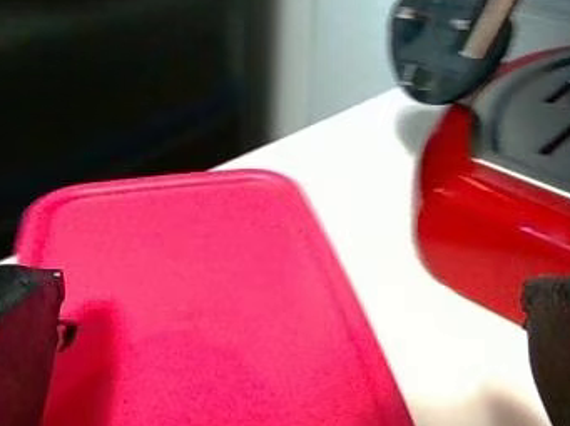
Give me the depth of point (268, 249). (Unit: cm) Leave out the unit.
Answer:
14.5
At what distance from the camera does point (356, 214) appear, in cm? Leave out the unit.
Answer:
28.4
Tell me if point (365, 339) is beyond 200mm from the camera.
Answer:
No.
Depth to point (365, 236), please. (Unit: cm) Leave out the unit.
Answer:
27.0
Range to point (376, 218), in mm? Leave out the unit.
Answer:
282
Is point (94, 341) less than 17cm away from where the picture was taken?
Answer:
Yes.
